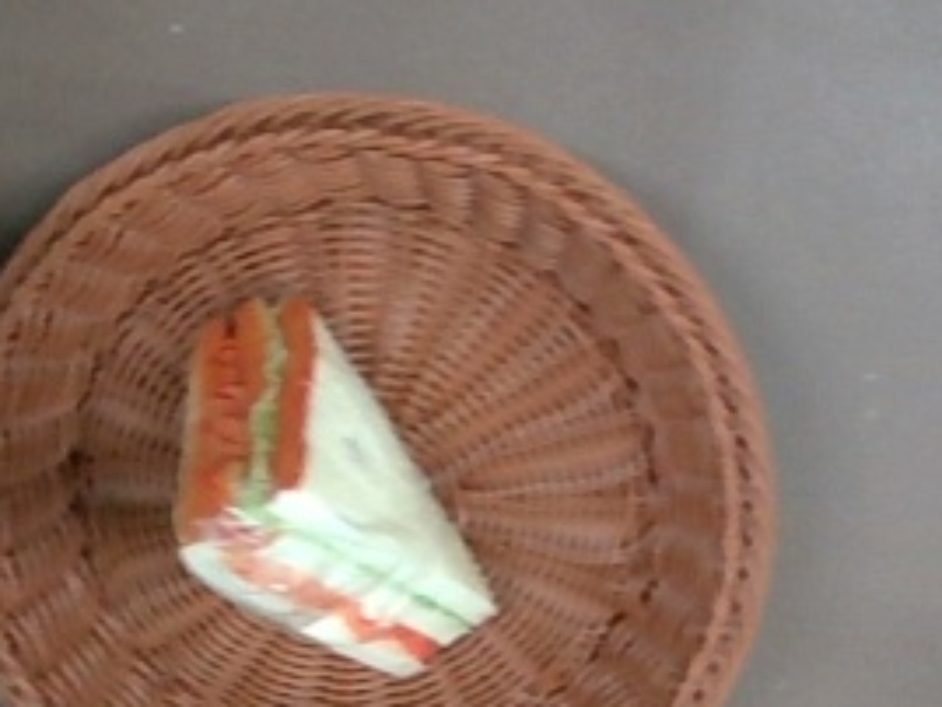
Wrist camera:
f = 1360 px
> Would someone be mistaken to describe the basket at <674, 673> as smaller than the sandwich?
Yes
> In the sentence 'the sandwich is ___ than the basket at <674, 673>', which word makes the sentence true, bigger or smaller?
Smaller
